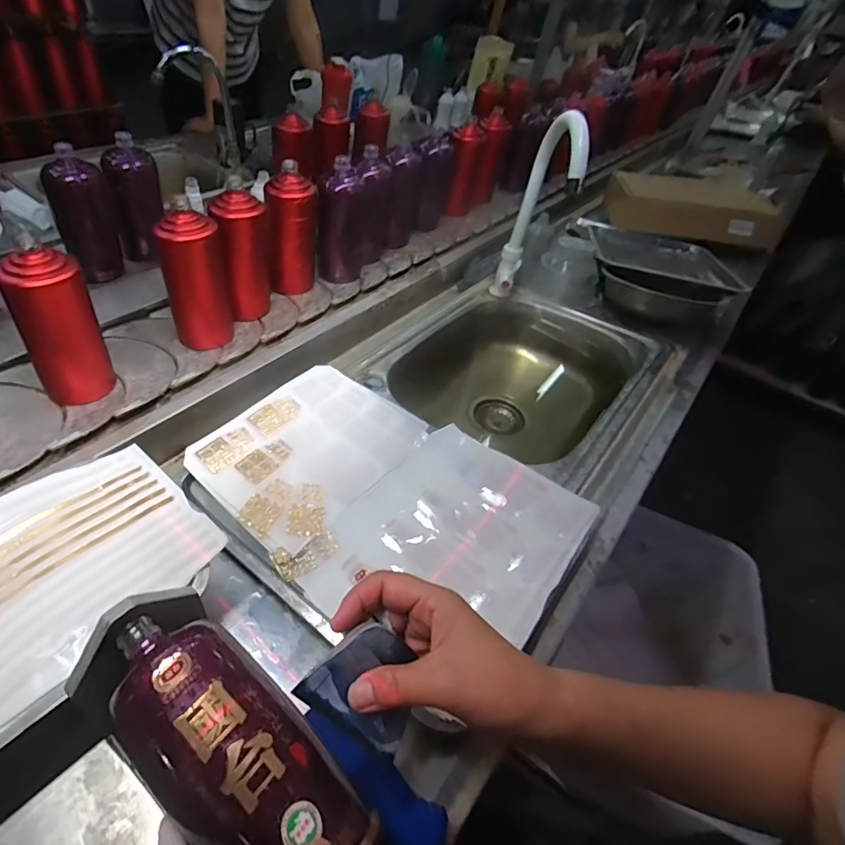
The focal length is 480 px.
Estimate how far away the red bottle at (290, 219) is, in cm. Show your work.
Edge pixels: (290, 159), (290, 296)
Physical span ≈ 21.7 cm
Apparent span = 296 - 159 = 137 px
Depth = focal length * physical span / apparent span = 480 * 21.7 / 137 = 76.0 cm
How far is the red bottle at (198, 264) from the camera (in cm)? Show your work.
Edge pixels: (178, 195), (209, 351)
Physical span ≈ 21.2 cm
Apparent span = sqrt((209 - 178)^2 + (351 - 195)^2) = 159 px
Depth = focal length * physical span / apparent span = 480 * 21.2 / 159 = 64.0 cm
